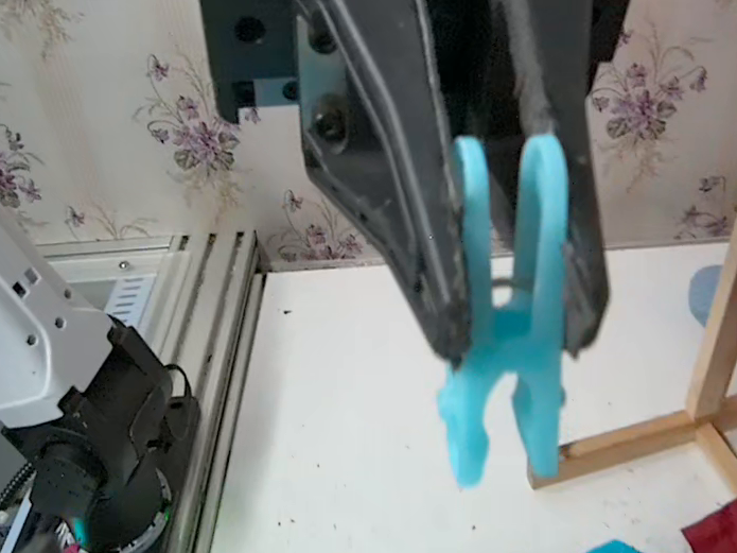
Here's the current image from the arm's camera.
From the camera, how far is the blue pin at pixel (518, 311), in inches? 4.5in
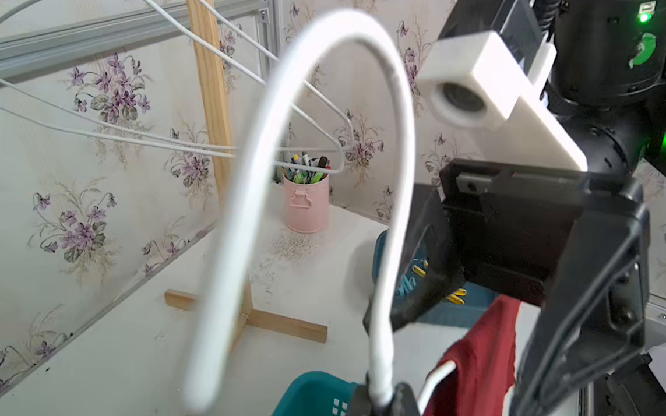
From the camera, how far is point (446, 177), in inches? 8.3in
